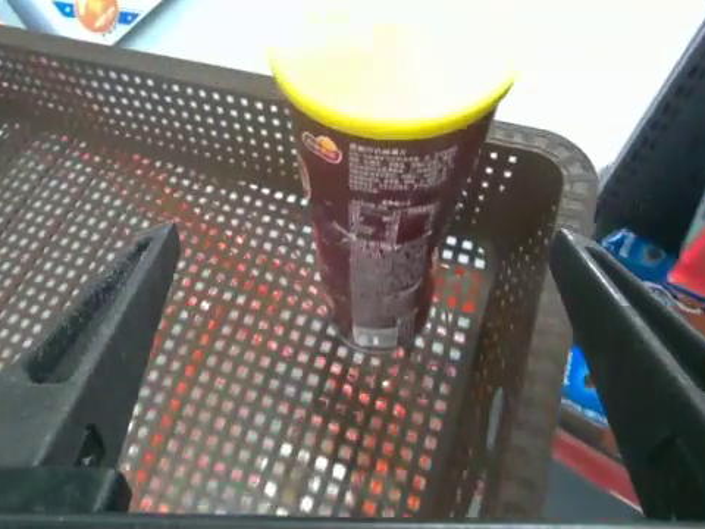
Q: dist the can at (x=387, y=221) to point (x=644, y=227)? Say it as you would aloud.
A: five hundred forty-one millimetres
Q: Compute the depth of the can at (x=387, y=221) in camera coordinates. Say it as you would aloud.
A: one hundred fifty-five millimetres
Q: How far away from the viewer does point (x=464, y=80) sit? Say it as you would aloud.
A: one hundred nineteen millimetres
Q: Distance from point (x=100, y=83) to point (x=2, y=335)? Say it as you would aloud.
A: one hundred ninety millimetres
